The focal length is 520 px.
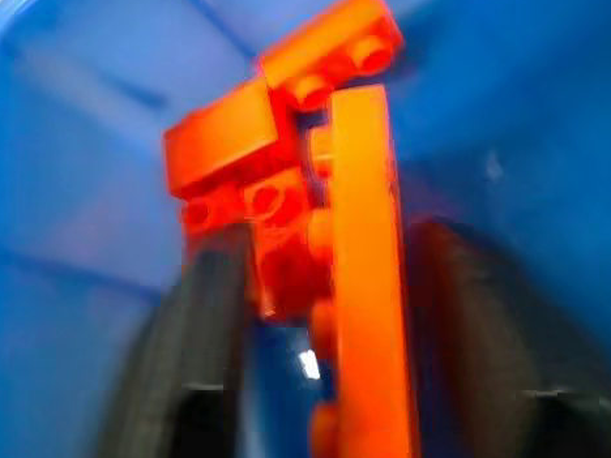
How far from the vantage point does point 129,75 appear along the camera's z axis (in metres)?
0.12

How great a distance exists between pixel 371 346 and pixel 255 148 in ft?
0.18

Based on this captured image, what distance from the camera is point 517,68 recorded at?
0.12 meters

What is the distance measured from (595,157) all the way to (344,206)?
0.172 feet

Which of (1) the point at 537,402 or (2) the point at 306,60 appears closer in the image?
(1) the point at 537,402

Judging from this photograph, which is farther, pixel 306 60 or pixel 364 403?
pixel 306 60

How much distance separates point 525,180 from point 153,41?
3.53 inches

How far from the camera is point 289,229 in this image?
0.12 m

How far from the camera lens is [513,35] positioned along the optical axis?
0.398 feet

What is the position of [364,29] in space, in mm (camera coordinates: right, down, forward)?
(14, -46, 119)

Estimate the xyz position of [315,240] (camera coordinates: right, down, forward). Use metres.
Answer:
(0.002, 0.002, 0.100)

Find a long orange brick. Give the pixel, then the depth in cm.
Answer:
[370, 281], 8.8 cm

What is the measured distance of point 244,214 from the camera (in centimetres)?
12.2

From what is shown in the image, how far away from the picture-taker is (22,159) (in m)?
0.10

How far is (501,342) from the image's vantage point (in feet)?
0.23

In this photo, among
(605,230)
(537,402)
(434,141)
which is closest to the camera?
(537,402)

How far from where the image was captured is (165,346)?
6.9 centimetres
